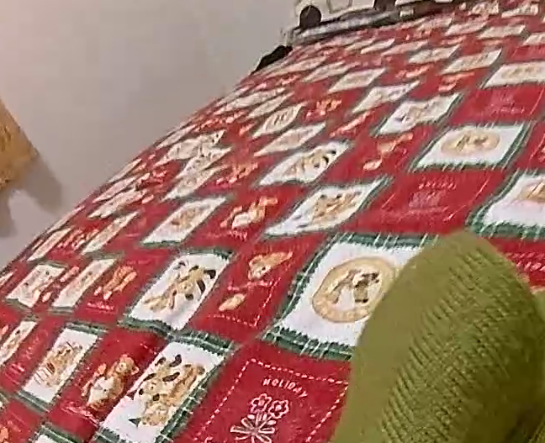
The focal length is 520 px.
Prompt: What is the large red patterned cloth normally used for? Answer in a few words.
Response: Covering a bed

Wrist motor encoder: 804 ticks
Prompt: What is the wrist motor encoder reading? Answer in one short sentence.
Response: The wrist motor encoder reads 804 ticks.

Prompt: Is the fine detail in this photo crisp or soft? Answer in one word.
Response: Soft

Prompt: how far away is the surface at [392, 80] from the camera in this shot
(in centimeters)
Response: 71.5 cm

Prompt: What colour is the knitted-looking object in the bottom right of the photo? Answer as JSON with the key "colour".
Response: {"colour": "green"}

